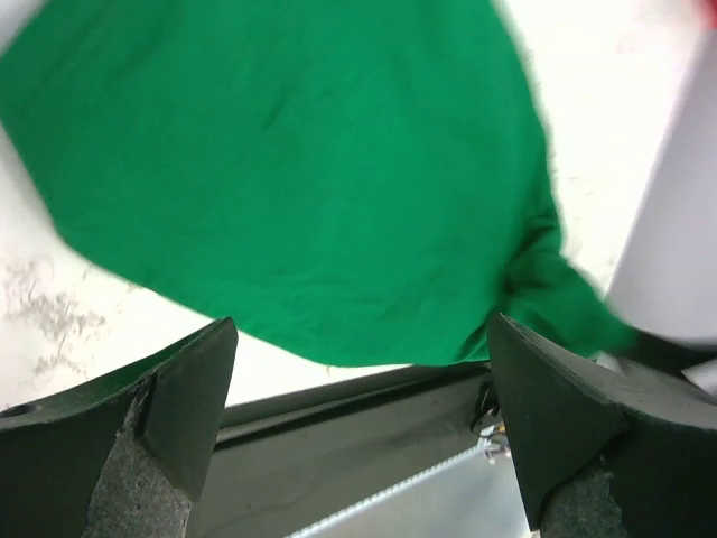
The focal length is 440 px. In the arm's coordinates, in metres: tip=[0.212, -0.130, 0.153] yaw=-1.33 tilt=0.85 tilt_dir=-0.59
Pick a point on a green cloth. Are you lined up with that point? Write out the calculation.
Green cloth: pixel (317, 173)
Going straight down, the gripper lands at: (201, 237)
Gap right in the picture: about 0.080 m
Gap up in the picture: about 0.030 m
Picture right, in the arm's axes = (cos(yaw), sin(yaw)) = (cos(-1.33), sin(-1.33)) = (0.238, -0.971)
Picture up, in the arm's axes = (-sin(yaw), cos(yaw)) = (0.971, 0.238)
Move = gap right * picture right + gap up * picture up = 0.080 * (0.238, -0.971) + 0.030 * (0.971, 0.238) = (0.048, -0.071) m
Goal = tip + move = (0.212, -0.130) + (0.048, -0.071) = (0.260, -0.201) m
Distance to move = sqrt(0.048^2 + (-0.071)^2) = 0.086 m
Lined up (within 0.02 m)? 0.086 >= 0.02, so no
